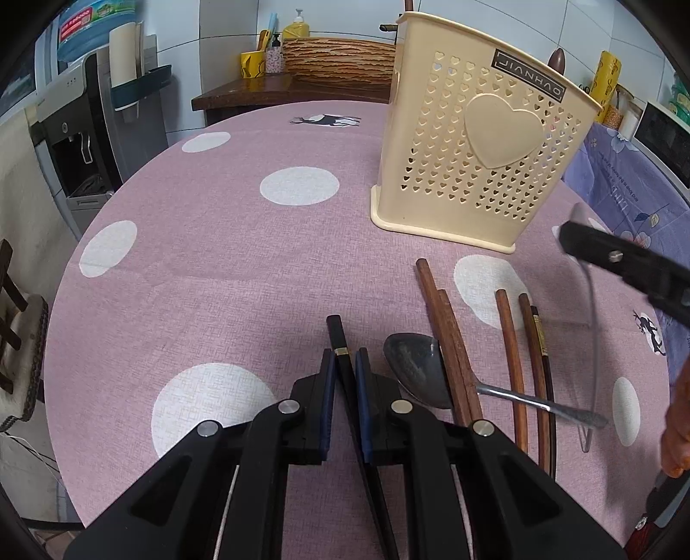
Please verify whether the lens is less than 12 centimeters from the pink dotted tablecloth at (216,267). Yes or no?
no

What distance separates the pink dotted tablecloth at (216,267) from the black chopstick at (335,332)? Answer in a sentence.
That's roughly 8.9 centimeters.

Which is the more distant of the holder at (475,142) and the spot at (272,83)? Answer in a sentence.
The farther one is the spot at (272,83).

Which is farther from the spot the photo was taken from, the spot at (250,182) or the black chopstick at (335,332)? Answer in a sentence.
The spot at (250,182) lies farther out.

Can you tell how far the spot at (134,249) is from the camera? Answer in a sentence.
I'd say 15.9 centimeters.

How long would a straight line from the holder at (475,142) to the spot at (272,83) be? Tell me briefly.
68.8 centimeters

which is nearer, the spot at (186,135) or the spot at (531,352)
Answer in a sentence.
The spot at (531,352) is nearer.

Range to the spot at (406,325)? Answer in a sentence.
Its depth is about 14.6 centimeters.

